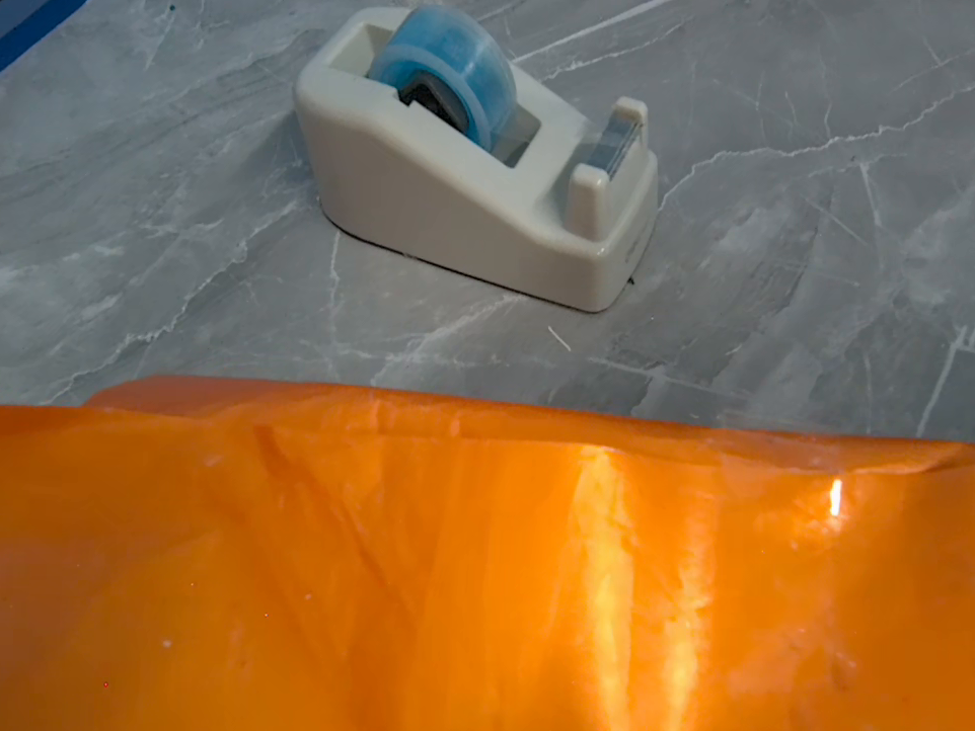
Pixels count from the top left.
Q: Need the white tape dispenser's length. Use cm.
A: 11.9 cm.
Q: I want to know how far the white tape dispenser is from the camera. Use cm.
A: 21.0 cm.
